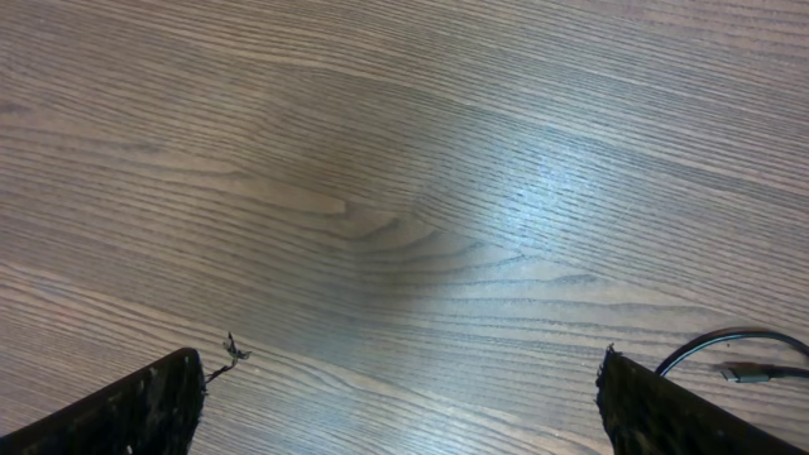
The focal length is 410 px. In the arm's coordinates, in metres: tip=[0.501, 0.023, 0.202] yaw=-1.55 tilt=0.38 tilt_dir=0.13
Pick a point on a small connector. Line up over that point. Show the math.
Small connector: at (742, 373)
Where the gripper would land: (416, 251)
Error right in the picture: about 0.237 m
Error up in the picture: about -0.085 m
Picture right, in the arm's axes = (cos(yaw), sin(yaw)) = (cos(-1.55), sin(-1.55)) = (0.021, -1.000)
Picture up, in the arm's axes = (-sin(yaw), cos(yaw)) = (1.000, 0.021)
Move = error right * picture right + error up * picture up = 0.237 * (0.021, -1.000) + (-0.085) * (1.000, 0.021) = (-0.080, -0.239) m
Target = tip + move = (0.501, 0.023) + (-0.080, -0.239) = (0.421, -0.216) m
Distance to move = sqrt((-0.080)^2 + (-0.239)^2) = 0.252 m
Lined up already (within 0.02 m)? 0.252 >= 0.02, so no
